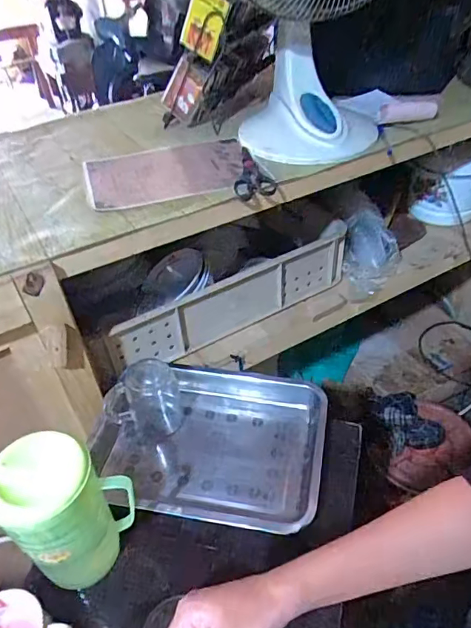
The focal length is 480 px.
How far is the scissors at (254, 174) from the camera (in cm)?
82.8
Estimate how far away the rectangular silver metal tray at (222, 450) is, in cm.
74.1
